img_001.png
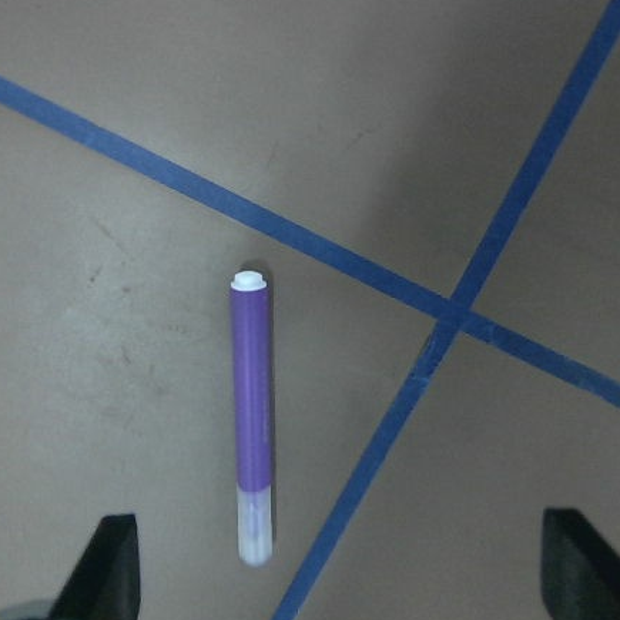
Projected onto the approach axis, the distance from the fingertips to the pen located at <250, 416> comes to 12.8 cm.
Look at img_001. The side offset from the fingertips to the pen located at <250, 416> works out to 2.9 cm left.
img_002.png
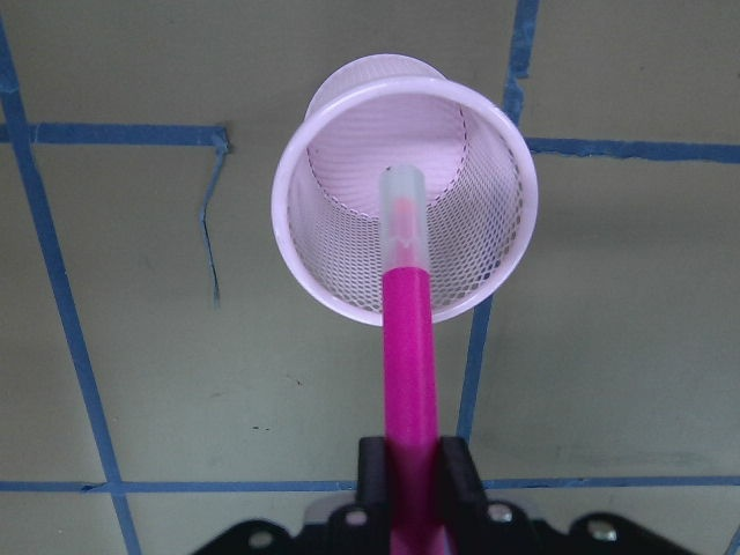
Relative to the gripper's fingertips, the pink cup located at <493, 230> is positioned 3.5 cm right, 7.0 cm up and 5.9 cm forward.
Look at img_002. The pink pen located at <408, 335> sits 15.9 cm from the camera.
